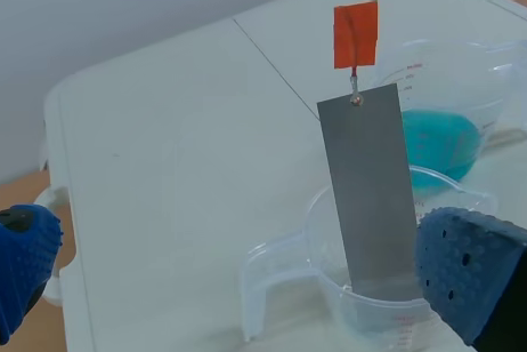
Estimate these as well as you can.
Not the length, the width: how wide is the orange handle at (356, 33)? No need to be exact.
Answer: About 2 centimetres.
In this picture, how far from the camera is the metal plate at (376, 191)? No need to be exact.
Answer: It's 26 centimetres away.
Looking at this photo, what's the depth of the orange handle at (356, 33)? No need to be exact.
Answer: About 22 centimetres from the camera.
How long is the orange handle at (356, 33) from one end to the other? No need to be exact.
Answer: close to 3 centimetres
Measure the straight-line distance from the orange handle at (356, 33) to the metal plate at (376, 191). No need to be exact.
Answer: ~9 centimetres
